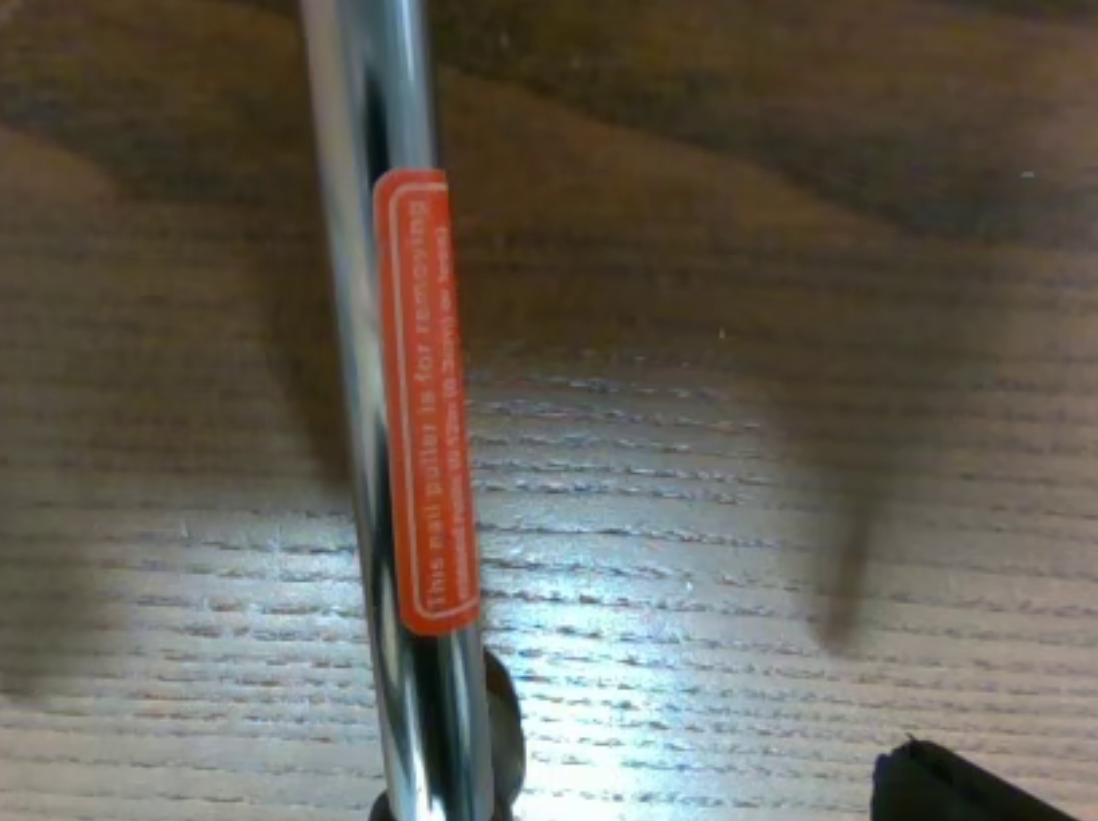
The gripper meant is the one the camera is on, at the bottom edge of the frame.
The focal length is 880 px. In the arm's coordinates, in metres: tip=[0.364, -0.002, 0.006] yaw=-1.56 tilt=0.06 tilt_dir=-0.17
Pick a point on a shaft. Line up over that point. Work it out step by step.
Shaft: at (369, 73)
Going straight down, the gripper lands at: (435, 787)
Gap right in the image ≈ -0.005 m
Gap up in the image ≈ 0.071 m
Image right, in the arm's axes = (cos(yaw), sin(yaw)) = (cos(-1.56), sin(-1.56)) = (0.011, -1.000)
Image up, in the arm's axes = (-sin(yaw), cos(yaw)) = (1.000, 0.011)
Move = gap right * image right + gap up * image up = -0.005 * (0.011, -1.000) + 0.071 * (1.000, 0.011) = (0.071, 0.006) m
Goal = tip + move = (0.364, -0.002) + (0.071, 0.006) = (0.435, 0.004) m
Distance to move = sqrt(0.071^2 + 0.006^2) = 0.071 m
Lined up before the move (within 0.02 m)? 0.071 >= 0.02, so no
